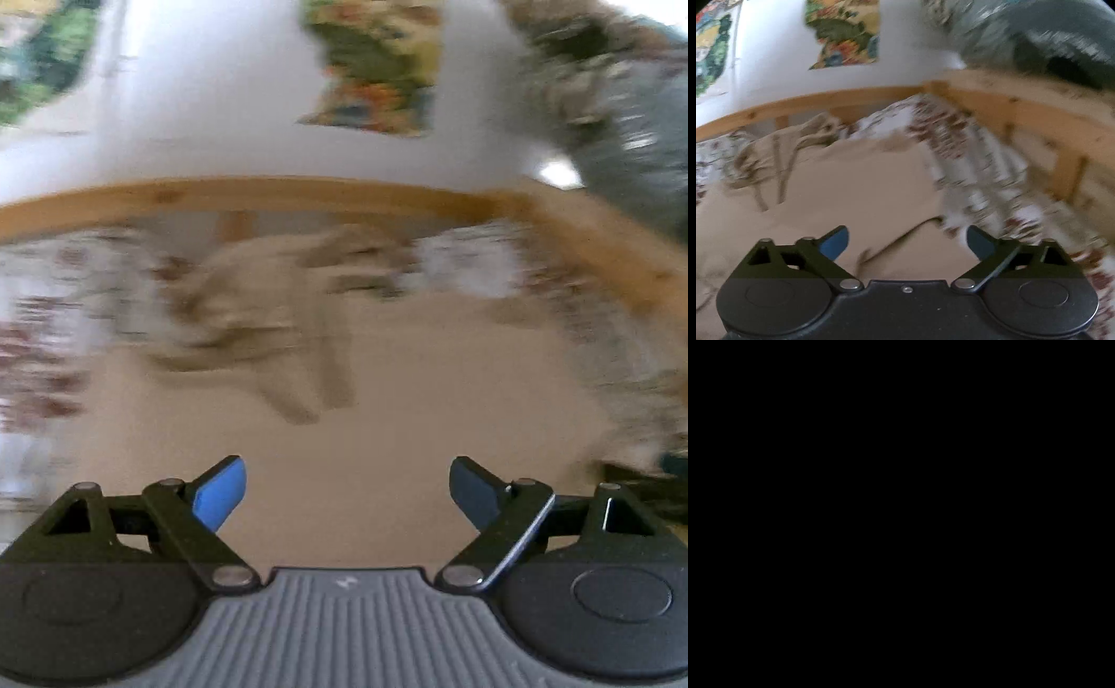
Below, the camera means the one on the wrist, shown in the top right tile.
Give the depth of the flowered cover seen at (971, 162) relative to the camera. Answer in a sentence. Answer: From the viewpoint of this photo, the flowered cover seen at (971, 162) is 38.9 centimeters away.
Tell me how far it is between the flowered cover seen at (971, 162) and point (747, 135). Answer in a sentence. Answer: The real-world distance between the flowered cover seen at (971, 162) and point (747, 135) is approximately 69.4 centimeters.
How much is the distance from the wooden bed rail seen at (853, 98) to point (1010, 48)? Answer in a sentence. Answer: The segment joining the wooden bed rail seen at (853, 98) and point (1010, 48) has a length of 47.0 centimeters.
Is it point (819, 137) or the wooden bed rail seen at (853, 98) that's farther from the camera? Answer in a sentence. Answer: Given point (819, 137) and the wooden bed rail seen at (853, 98), the farther one from the lens is the wooden bed rail seen at (853, 98).
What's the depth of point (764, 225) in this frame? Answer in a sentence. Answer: Relative to the camera, point (764, 225) sits at a depth of 28.6 centimeters.
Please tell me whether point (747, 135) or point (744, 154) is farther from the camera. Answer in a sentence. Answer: Comparing how far point (747, 135) and point (744, 154) are from the camera, the farther is point (747, 135).
